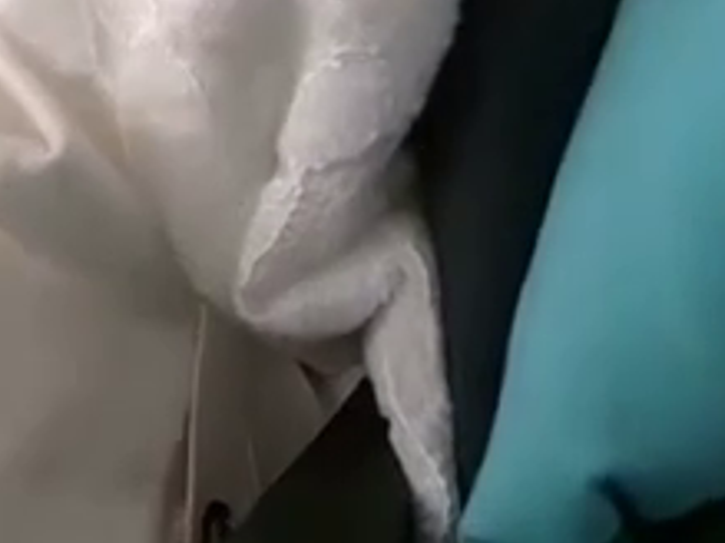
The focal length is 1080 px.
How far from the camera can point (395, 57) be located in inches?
3.45

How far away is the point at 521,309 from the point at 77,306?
5.3 cm

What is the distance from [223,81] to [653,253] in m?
0.038

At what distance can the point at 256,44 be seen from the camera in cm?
8.8

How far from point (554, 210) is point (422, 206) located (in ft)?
0.048

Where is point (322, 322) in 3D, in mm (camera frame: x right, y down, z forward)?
(-3, 4, 93)

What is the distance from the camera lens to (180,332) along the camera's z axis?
11.3 centimetres

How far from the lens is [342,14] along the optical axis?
8.6cm

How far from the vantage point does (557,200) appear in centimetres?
8.1

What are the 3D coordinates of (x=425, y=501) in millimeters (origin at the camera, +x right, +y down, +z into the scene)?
(5, 17, 80)

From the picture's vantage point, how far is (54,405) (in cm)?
11.1

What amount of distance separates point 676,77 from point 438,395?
0.030 meters

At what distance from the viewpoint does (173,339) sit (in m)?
0.113

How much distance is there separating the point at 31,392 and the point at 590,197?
63mm

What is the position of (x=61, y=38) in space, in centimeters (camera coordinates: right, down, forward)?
(-2.8, -2.1, 9.8)

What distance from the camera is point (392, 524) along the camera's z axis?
7.4 centimetres

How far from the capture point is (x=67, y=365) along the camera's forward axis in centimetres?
11.2
